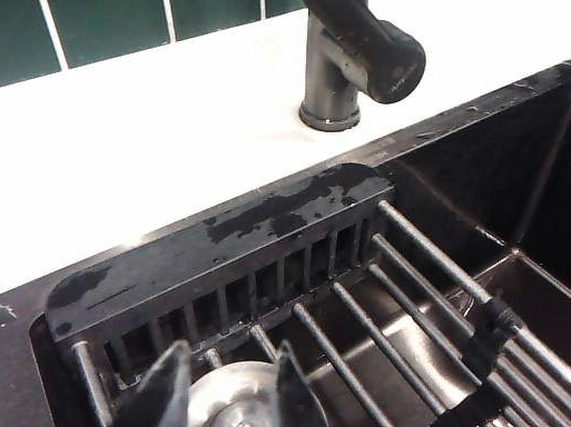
Horizontal centring requires the lever handle to move toward the left.
Direction to move the gripper sideways, away from the faucet: left.
